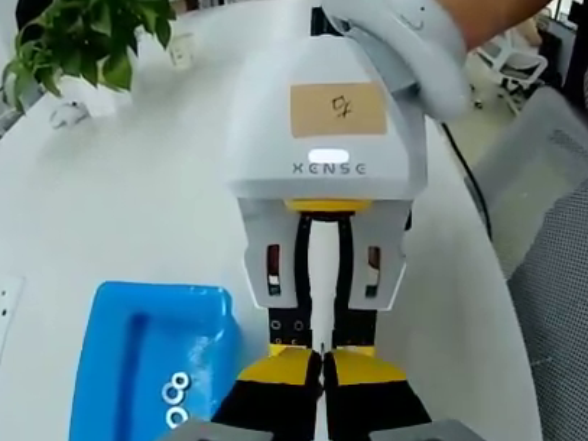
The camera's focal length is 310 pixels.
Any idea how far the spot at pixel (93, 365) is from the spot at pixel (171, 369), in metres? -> 0.068 m
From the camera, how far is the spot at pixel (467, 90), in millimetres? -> 77 mm
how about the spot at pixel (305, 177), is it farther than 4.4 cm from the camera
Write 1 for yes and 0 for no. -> 1
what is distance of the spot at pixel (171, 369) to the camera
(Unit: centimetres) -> 21.7 cm
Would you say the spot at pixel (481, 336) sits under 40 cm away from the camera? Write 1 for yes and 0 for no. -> 1
